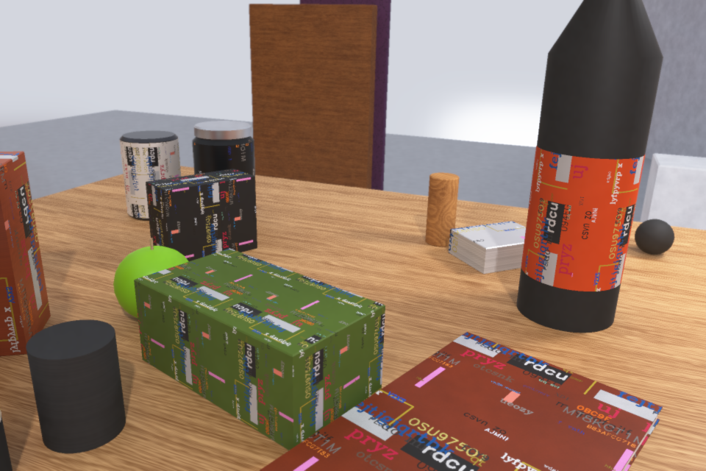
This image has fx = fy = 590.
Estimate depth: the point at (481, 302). 0.573 m
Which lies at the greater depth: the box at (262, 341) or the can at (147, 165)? the can
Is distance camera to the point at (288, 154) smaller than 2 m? no
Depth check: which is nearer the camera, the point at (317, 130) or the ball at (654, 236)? the ball at (654, 236)
